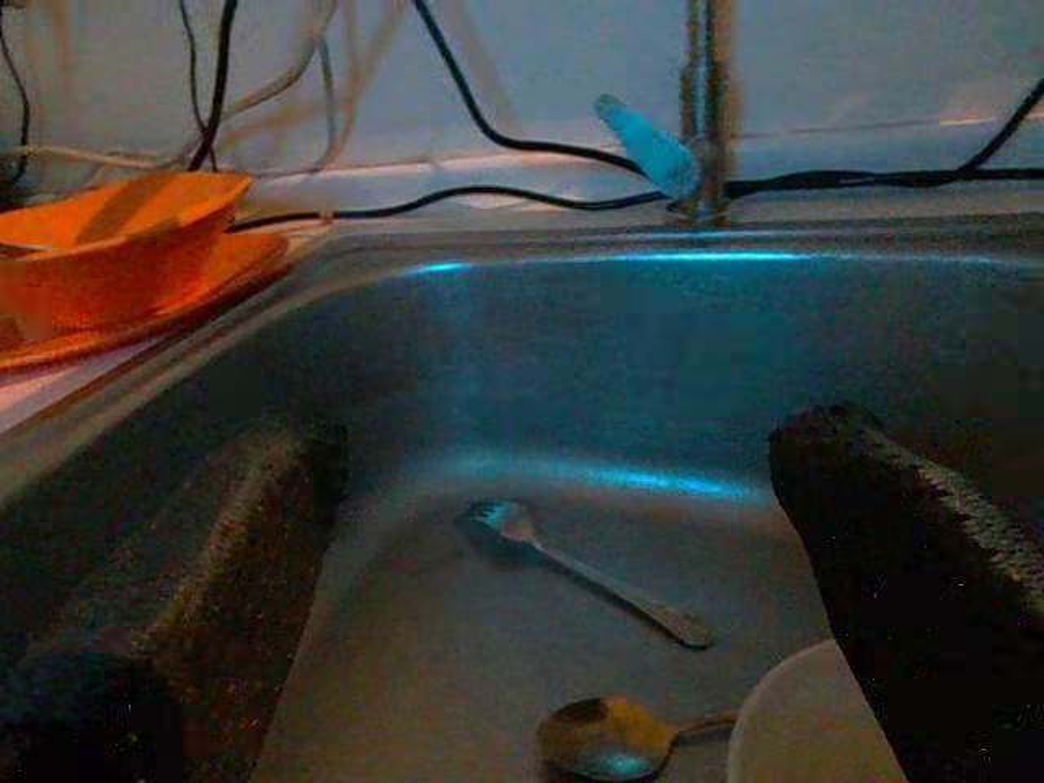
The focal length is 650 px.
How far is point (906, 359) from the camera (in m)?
0.349
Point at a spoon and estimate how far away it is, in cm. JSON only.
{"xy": [612, 736], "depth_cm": 31.8}
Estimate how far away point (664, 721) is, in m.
0.326
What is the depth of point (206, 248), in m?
0.404
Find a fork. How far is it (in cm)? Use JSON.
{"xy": [516, 524], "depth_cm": 44.2}
